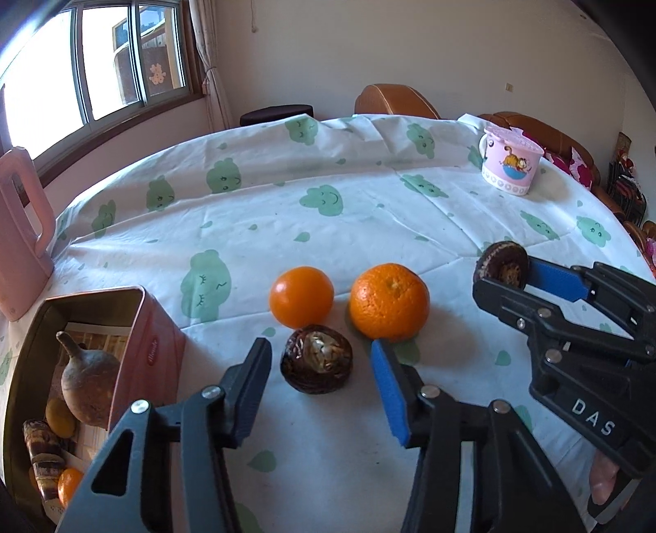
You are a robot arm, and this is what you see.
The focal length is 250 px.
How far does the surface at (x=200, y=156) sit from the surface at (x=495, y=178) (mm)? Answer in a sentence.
The segment joining the surface at (x=495, y=178) and the surface at (x=200, y=156) has a length of 415 millimeters.
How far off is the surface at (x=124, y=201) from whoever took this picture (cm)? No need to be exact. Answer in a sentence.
The surface at (x=124, y=201) is at a depth of 25 centimeters.
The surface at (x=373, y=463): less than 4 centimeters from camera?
no
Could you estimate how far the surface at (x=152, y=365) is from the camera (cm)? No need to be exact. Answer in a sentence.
The surface at (x=152, y=365) appears at a camera distance of 10 centimeters.
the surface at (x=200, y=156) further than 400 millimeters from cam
no
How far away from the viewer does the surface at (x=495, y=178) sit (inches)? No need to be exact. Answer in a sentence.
Along the camera's viewing axis, the surface at (x=495, y=178) is 11 inches out.
